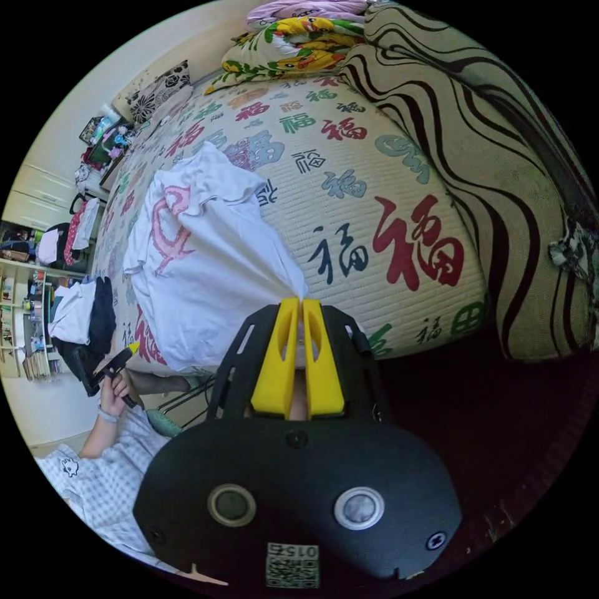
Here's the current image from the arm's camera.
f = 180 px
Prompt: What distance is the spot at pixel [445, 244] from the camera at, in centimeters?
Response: Maybe 22.5 centimeters.

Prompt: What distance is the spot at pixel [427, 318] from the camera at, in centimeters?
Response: Maybe 23.9 centimeters.

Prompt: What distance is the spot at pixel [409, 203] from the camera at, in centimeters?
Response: Maybe 24.0 centimeters.

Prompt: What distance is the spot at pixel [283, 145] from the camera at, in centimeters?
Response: Maybe 29.7 centimeters.

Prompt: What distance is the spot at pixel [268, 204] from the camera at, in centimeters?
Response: Maybe 29.0 centimeters.

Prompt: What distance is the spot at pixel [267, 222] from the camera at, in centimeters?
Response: Maybe 28.6 centimeters.

